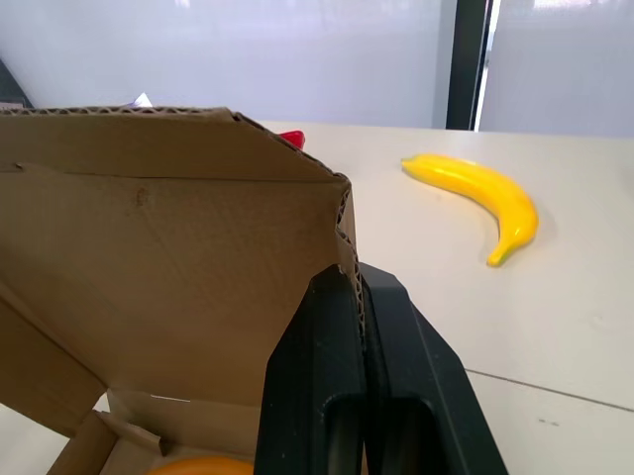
[INFO] true distance the banana @ (479, 198) to the point at (139, 413): 371 mm
[INFO] spatial distance the point at (207, 200) to the point at (200, 275): 32 mm
[INFO] depth reading for the banana @ (479, 198): 420 mm
[INFO] est. distance the point at (519, 71) to the point at (280, 216): 750 mm
[INFO] the point at (139, 413) distance from lens: 243 mm
[INFO] camera range to the point at (556, 423): 246 mm
[INFO] the point at (200, 275) vs the point at (207, 200) nearer: the point at (207, 200)
